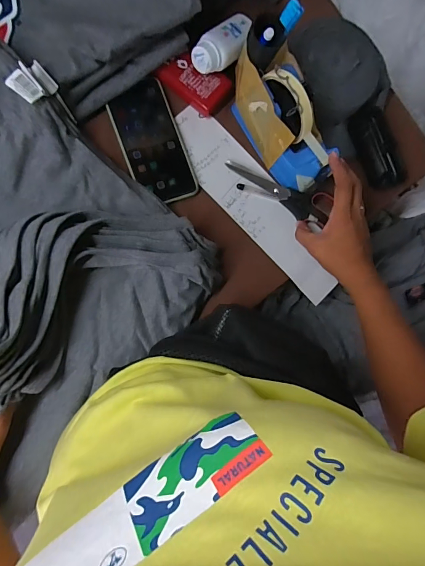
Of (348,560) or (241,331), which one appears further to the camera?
(241,331)

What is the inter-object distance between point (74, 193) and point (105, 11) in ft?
0.68

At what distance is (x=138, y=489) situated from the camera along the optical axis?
19.1 cm

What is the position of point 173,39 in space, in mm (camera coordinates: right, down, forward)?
(-48, -301, 436)

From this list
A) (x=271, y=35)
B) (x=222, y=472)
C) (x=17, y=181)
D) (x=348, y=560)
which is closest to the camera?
(x=348, y=560)

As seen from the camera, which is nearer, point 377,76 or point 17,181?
point 17,181

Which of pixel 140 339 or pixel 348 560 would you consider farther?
pixel 140 339

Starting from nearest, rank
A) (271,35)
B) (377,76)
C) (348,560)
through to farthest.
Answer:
(348,560) < (271,35) < (377,76)

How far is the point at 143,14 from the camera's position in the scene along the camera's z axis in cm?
39.4

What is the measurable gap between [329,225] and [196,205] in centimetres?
17.2

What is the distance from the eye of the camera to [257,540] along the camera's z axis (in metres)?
0.16

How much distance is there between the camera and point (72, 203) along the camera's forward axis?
1.404 ft

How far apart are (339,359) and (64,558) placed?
46.1 cm

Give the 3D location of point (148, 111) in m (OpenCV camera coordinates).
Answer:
(-0.084, -0.228, 0.467)

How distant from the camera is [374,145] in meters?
0.52

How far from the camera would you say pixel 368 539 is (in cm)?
14.6

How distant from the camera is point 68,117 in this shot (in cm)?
42.2

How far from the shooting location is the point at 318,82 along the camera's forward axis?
46.1cm

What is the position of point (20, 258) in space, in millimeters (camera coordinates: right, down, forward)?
(-200, -25, 368)

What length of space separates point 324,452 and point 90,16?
490mm

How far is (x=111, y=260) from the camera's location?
1.336 ft

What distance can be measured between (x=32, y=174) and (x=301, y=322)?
42.8 centimetres

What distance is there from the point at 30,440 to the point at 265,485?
12.88 inches
